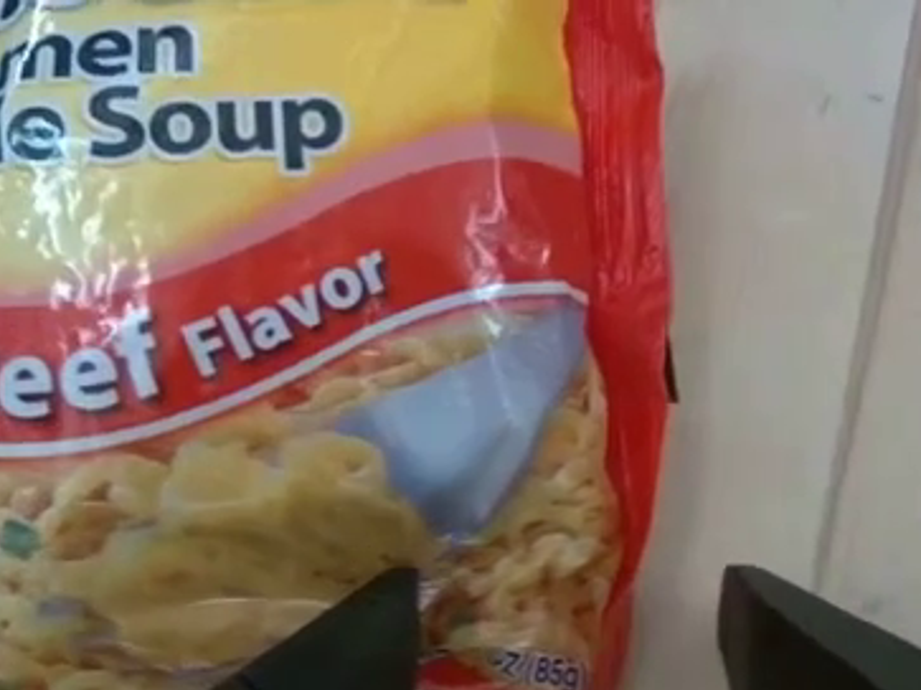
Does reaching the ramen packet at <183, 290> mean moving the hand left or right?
Left
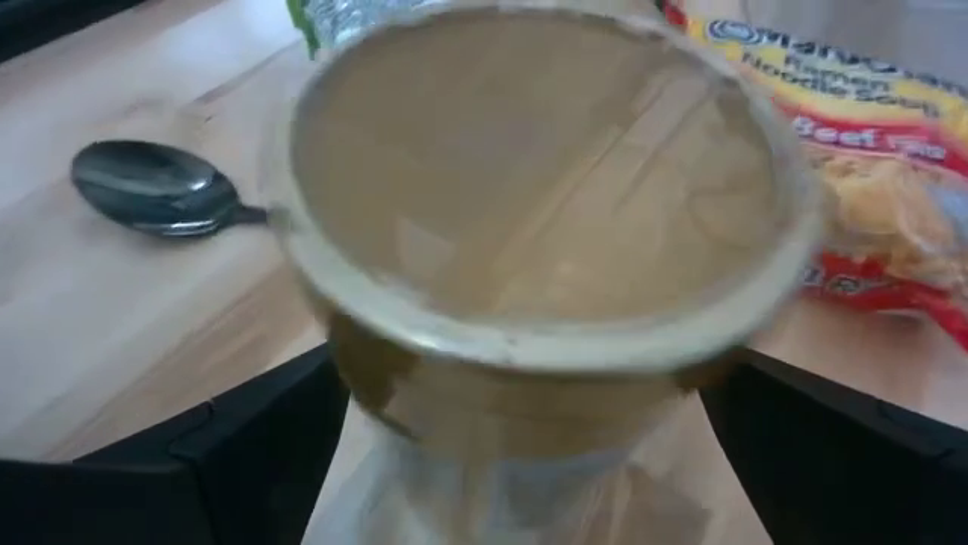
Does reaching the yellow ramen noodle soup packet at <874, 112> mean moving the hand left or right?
Right
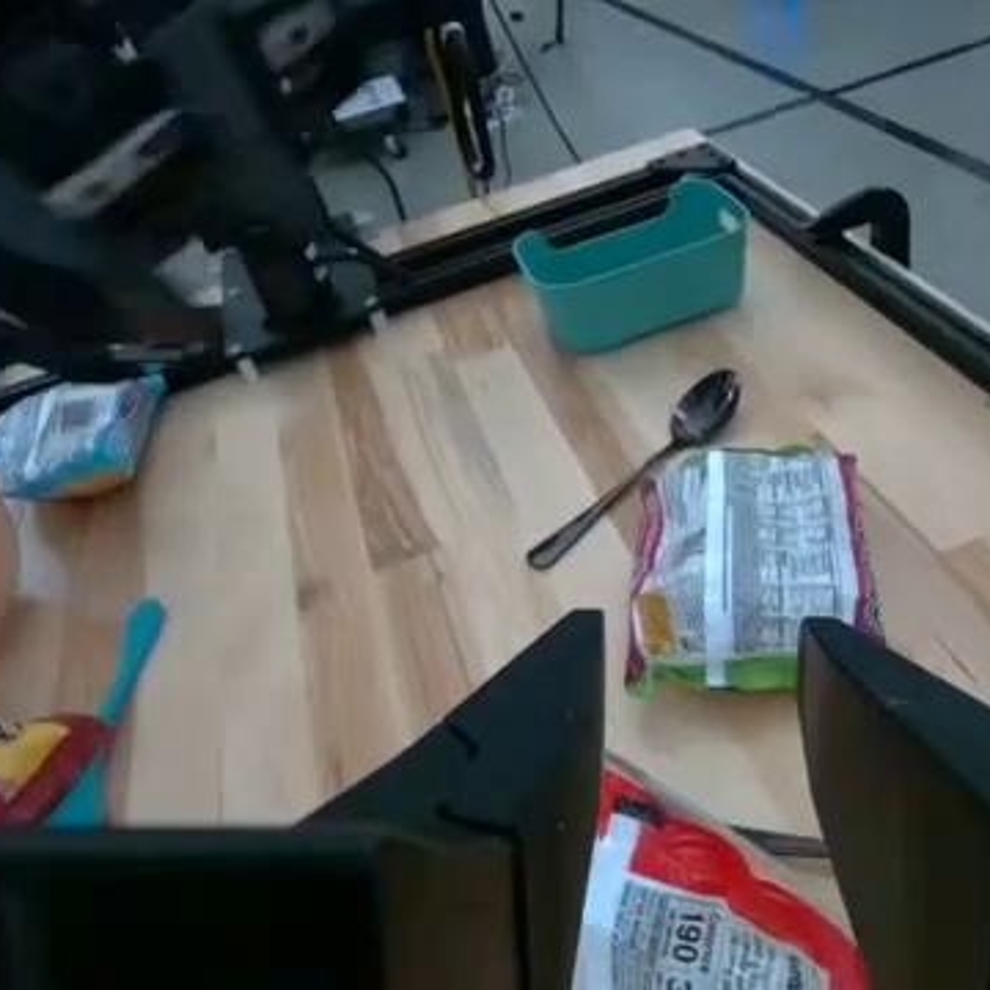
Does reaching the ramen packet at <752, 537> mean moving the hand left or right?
Right
